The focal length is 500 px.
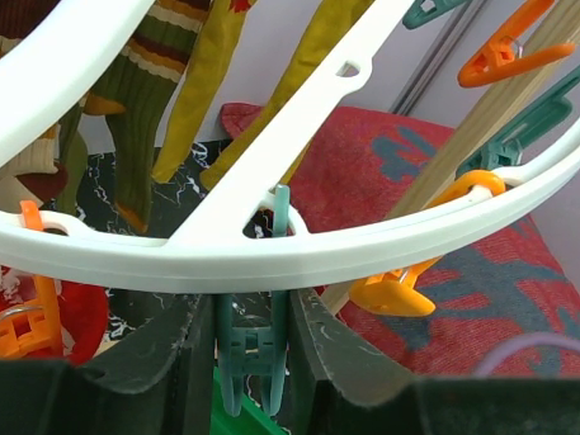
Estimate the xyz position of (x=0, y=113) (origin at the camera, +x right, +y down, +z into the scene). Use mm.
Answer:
(-79, -29, 130)

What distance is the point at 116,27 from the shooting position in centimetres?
15.7

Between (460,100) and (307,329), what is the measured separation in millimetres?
872

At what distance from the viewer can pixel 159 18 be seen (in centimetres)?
37.8

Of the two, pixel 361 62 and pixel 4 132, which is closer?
pixel 4 132

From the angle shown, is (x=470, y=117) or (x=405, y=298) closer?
(x=405, y=298)

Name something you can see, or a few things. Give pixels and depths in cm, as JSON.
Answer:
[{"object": "teal clip", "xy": [250, 360], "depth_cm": 13.2}]

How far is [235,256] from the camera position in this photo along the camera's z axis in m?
0.108

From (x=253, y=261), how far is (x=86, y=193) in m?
0.596

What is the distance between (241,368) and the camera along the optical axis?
0.435ft

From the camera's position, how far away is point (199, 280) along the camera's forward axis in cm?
10.9

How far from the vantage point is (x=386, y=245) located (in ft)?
0.389

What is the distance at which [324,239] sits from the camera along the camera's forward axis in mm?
115

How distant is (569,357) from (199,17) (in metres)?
0.498

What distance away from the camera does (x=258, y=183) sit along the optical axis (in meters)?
0.125

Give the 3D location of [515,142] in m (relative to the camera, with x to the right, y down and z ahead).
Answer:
(0.075, -0.025, 0.168)

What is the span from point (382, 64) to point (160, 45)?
555 millimetres

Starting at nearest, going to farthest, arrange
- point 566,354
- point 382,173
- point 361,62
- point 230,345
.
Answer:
1. point 230,345
2. point 361,62
3. point 566,354
4. point 382,173
